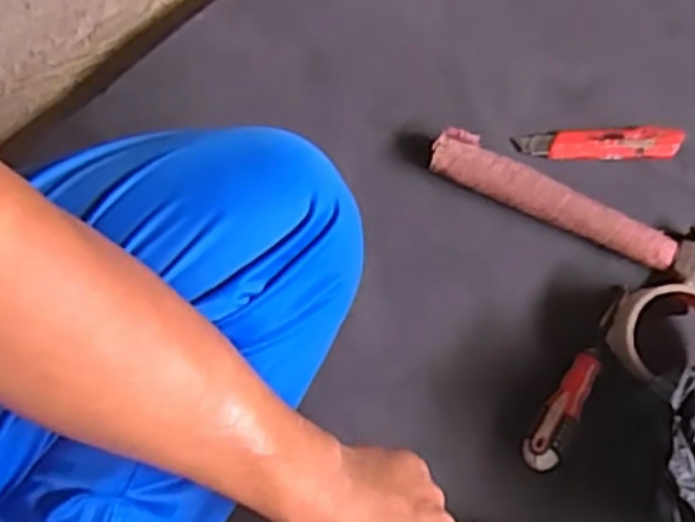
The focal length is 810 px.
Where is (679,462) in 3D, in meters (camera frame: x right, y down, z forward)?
(0.226, 0.135, 0.555)

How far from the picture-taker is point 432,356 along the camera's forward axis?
0.68 m

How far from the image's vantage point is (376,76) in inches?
30.15

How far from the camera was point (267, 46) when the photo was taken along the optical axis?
76.8 cm

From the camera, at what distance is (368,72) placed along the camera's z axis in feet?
2.52

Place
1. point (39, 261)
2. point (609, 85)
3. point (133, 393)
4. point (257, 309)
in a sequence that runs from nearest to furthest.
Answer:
1. point (39, 261)
2. point (133, 393)
3. point (257, 309)
4. point (609, 85)

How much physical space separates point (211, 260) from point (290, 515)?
0.15 meters

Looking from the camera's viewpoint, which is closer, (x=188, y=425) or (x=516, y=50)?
(x=188, y=425)

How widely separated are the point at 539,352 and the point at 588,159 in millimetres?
193

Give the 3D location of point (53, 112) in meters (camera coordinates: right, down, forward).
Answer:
(-0.272, -0.140, 0.758)

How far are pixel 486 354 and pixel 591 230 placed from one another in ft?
0.48

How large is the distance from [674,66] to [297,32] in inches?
14.71

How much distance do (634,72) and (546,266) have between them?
223mm

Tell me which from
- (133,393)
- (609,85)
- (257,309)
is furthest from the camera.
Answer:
(609,85)

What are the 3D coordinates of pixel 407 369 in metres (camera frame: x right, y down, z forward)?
(0.051, 0.088, 0.681)

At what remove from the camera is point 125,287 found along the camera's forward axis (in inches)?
16.01

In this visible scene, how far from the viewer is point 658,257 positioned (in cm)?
70.7

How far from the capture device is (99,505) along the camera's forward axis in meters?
0.48

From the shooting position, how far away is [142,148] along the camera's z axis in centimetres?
49.8

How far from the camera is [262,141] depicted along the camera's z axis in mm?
507

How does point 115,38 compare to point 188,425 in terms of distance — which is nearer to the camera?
point 188,425

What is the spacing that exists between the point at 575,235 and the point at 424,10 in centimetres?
26.8

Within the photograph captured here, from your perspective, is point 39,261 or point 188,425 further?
point 188,425
